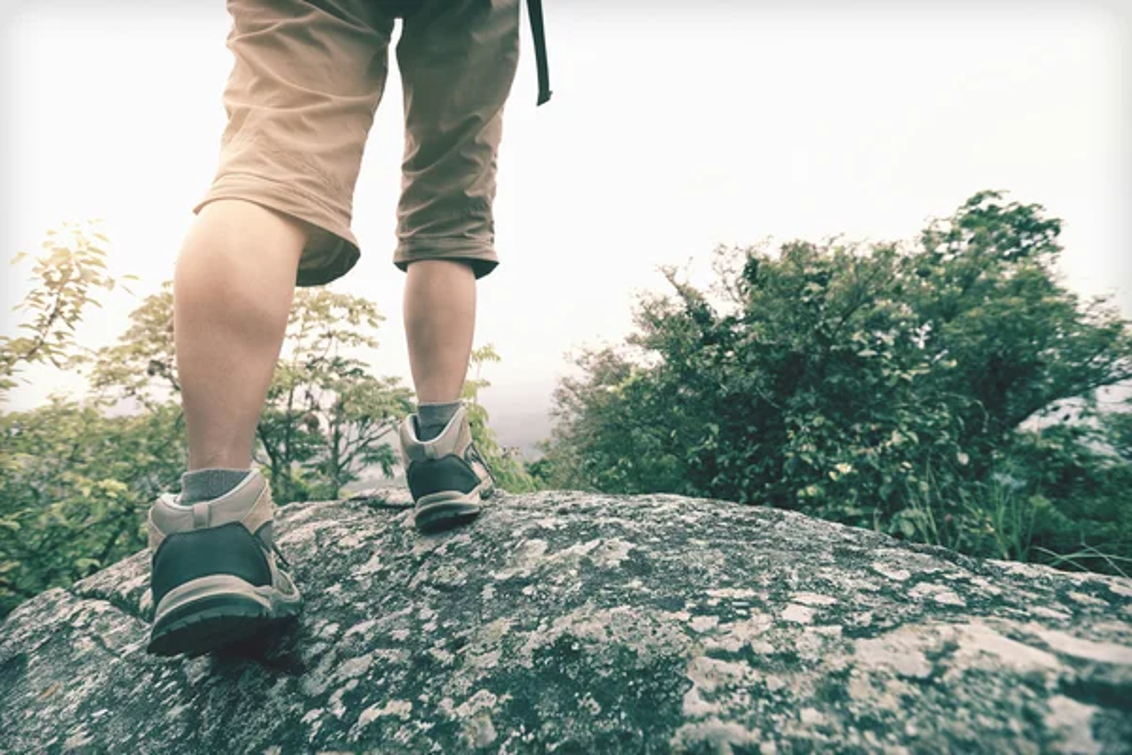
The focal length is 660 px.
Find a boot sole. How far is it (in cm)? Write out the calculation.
Position in the image: (217, 616)
Endpoints: (149, 633), (299, 597)
Apparent size = √((299 - 149)² + (633 - 597)²) = 154 px
True size ≈ 11.8 cm
Distance from the camera = focal length · true size / apparent size = 660 · 11.8 / 154 = 50.6 cm
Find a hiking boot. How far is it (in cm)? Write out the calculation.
Position in the image: (216, 570)
Endpoints: (193, 654), (249, 472)
Apparent size = √((249 - 193)² + (654 - 472)²) = 190 px
True size ≈ 15.2 cm
Distance from the camera = focal length · true size / apparent size = 660 · 15.2 / 190 = 52.8 cm
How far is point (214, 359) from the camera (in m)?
0.535
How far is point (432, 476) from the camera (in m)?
0.735
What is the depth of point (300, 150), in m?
0.588
